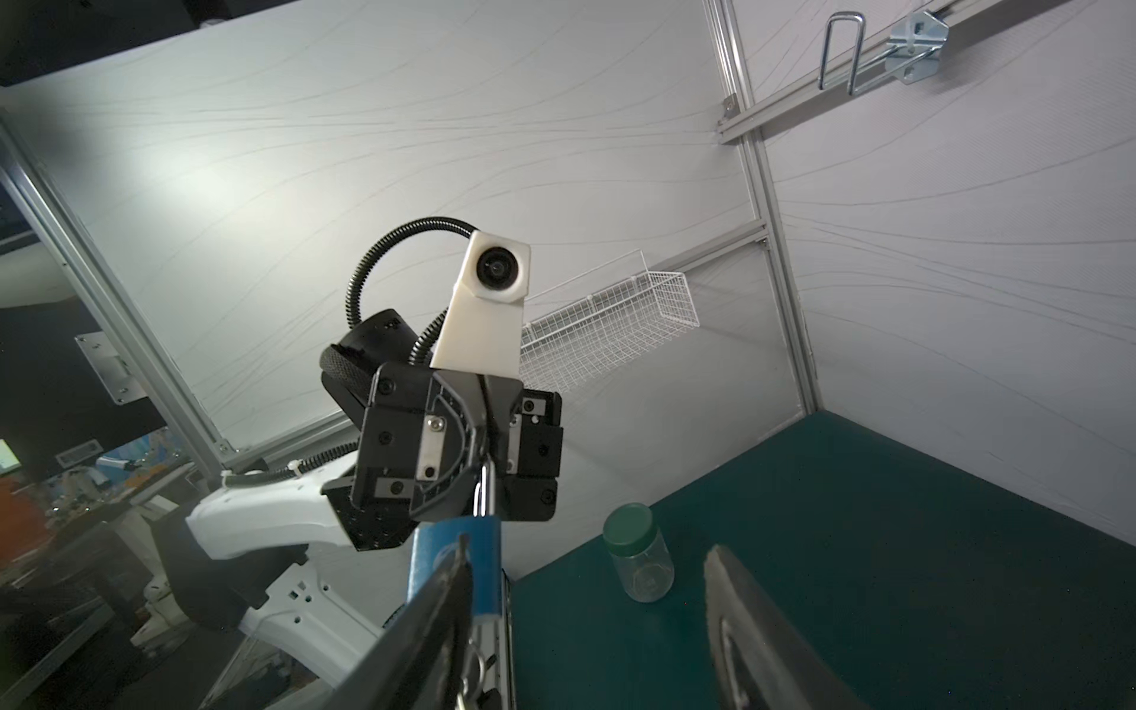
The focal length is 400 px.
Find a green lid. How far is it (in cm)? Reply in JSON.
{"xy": [629, 528], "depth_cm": 59.2}
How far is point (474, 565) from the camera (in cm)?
11.1
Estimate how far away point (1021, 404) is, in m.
0.503
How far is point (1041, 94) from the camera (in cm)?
37.8
